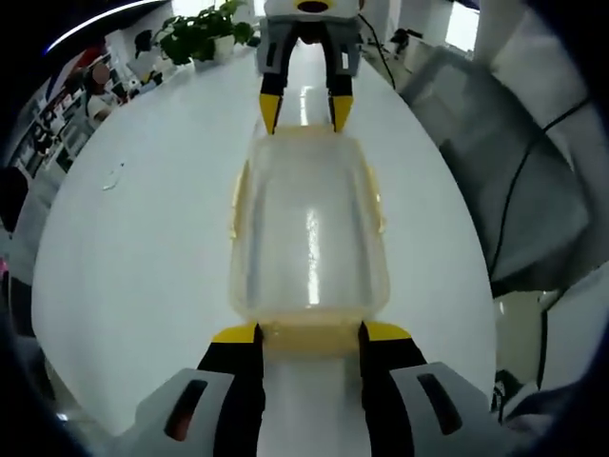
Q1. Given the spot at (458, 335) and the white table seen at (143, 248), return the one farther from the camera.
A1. The white table seen at (143, 248).

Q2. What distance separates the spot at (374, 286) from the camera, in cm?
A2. Around 16.9 cm.

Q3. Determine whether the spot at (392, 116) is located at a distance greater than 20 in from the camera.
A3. No.

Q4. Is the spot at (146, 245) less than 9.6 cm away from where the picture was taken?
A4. No.

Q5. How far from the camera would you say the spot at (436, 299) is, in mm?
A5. Around 166 mm.

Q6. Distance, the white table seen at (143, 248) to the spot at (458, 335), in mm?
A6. Around 375 mm.

